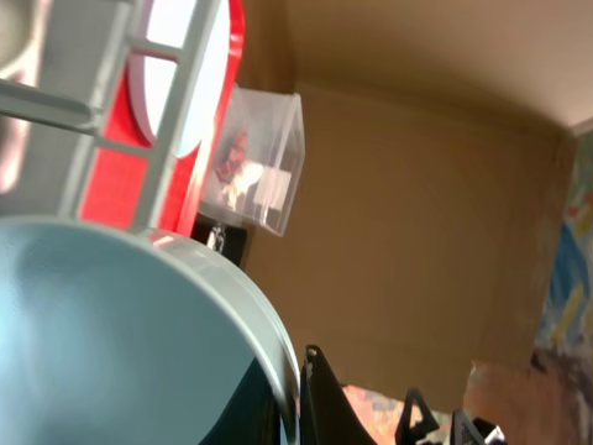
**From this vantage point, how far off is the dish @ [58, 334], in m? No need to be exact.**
0.13 m

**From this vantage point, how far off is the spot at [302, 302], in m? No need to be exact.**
1.06 m

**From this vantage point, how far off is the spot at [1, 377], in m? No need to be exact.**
0.12 m

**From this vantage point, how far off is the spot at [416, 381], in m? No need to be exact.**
1.04 m

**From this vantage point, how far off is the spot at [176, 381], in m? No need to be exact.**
0.13 m

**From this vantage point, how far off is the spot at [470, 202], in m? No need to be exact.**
1.05 m

